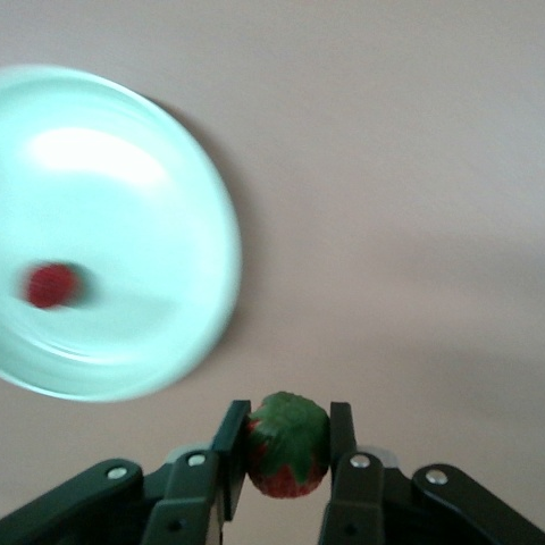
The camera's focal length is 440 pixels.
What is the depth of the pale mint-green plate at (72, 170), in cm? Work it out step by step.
Actual size ≈ 19.5 cm
Opposite edges: (95, 76), (95, 400)
Size in pixels = 400 - 76 = 324 px
Depth = focal length × actual size / size in pixels = 440 × 19.5 / 324 = 26.5 cm
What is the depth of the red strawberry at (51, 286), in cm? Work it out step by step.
Actual size ≈ 2.6 cm
Opposite edges: (51, 263), (51, 305)
Size in pixels = 305 - 263 = 42 px
Depth = focal length × actual size / size in pixels = 440 × 2.6 / 42 = 27.2 cm
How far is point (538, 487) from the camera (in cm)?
31.0
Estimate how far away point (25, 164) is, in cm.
26.9
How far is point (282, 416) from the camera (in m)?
0.135
